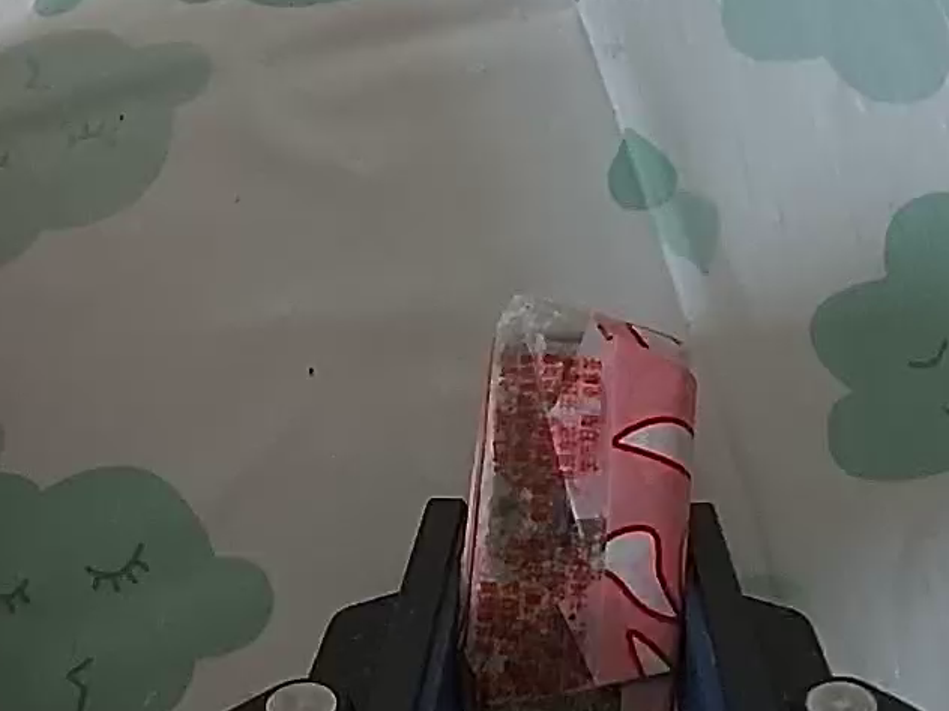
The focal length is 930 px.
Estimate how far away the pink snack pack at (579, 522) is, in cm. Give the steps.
True size ≈ 2.4 cm
Opposite edges: (472, 514), (686, 531)
Size in pixels = √((686 - 472)² + (531 - 514)²) = 215 px
Depth = focal length × true size / size in pixels = 930 × 2.4 / 215 = 10.4 cm
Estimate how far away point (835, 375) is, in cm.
14.1
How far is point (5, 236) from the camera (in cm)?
13.4
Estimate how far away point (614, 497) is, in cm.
10.0
